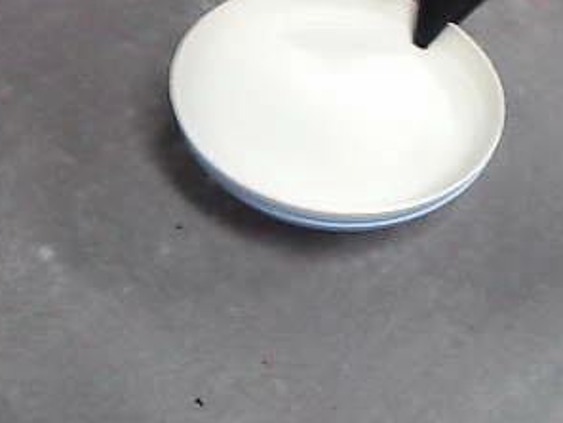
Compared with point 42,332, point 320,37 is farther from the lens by 12.4 centimeters.
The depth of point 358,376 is 49.0 centimeters.
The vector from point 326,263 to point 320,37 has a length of 17.8 centimeters.
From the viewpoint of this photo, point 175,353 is 49.3 centimeters away.
